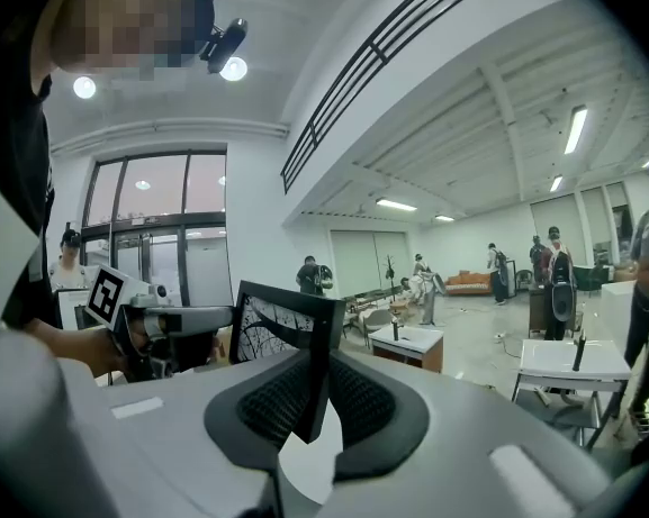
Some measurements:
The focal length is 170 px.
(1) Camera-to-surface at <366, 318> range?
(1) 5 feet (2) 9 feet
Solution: 2
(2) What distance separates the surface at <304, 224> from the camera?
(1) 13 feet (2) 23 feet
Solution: 1
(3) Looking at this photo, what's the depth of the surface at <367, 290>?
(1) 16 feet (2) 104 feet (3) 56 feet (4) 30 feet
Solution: 1
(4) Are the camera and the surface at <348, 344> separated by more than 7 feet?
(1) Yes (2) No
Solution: 1
